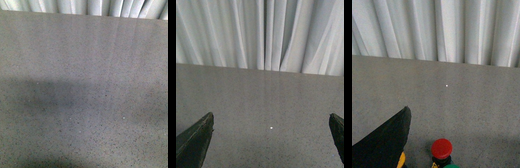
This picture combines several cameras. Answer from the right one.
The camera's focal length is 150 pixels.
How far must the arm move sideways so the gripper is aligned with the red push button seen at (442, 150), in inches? 1.3 inches to the left
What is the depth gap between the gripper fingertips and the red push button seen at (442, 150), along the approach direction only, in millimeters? roughly 87 millimeters
